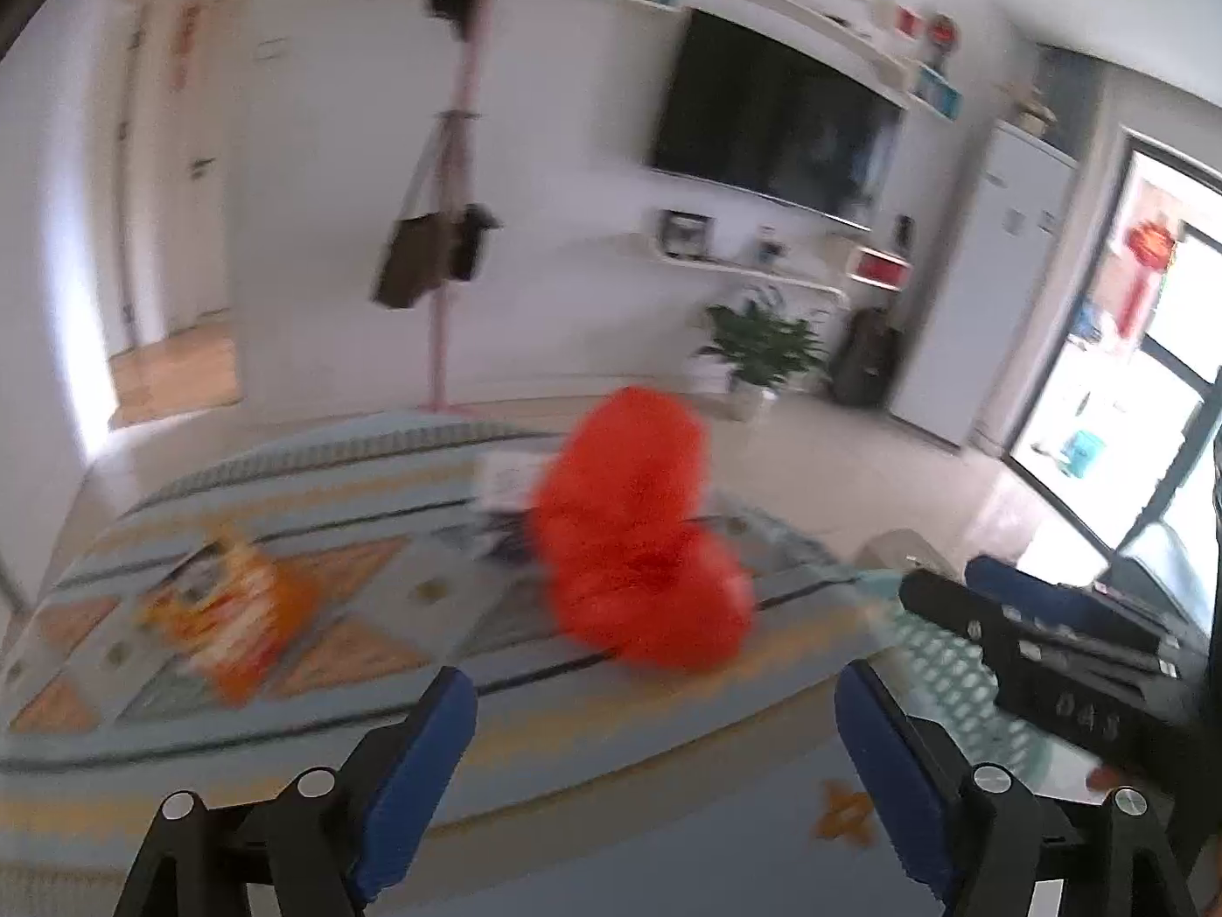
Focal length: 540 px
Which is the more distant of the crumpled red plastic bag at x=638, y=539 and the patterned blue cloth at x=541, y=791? crumpled red plastic bag
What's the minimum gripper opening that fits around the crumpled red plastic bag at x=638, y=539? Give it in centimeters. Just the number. 8.0
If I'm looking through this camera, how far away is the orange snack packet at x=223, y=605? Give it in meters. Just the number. 0.212
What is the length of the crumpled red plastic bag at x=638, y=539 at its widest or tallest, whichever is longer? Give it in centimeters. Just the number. 13.7
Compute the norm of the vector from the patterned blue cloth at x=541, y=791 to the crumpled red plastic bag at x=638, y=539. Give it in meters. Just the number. 0.122
